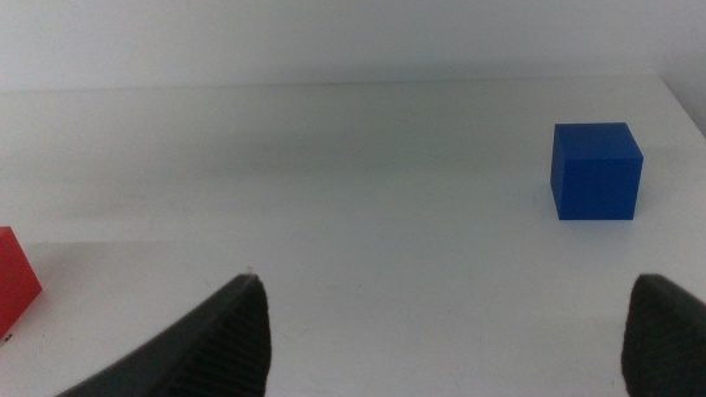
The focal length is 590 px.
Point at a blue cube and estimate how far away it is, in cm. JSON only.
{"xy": [597, 172], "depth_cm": 39.1}
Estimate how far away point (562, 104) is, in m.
0.581
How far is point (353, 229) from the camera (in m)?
0.421
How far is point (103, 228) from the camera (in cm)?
43.1
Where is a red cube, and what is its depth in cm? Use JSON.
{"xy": [13, 279], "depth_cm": 34.7}
